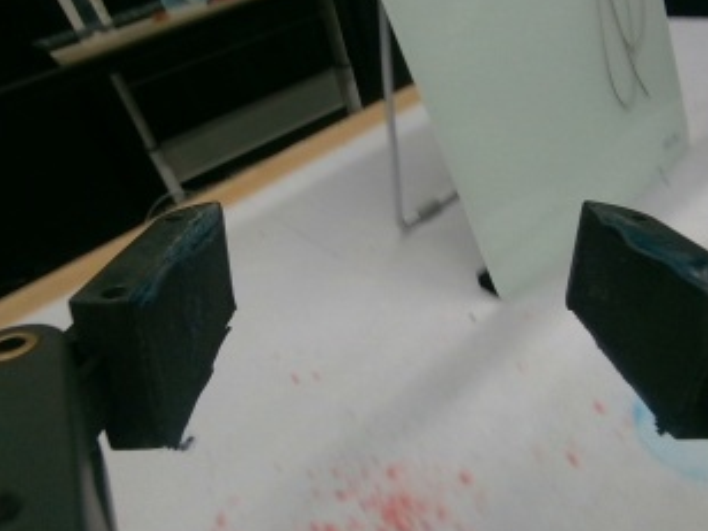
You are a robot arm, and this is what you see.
Checking the point at (37, 182) against the point at (132, 31), the one with less depth is the point at (132, 31).
Checking the point at (10, 463) against the point at (120, 136), the one with less depth is the point at (10, 463).
Checking the point at (410, 488) against the point at (414, 143), the one with less depth is the point at (410, 488).
The point at (299, 125) appears at a camera distance of 1.9 m.
The vector from the point at (132, 31) to the point at (410, 488) has a length of 1.3 m.
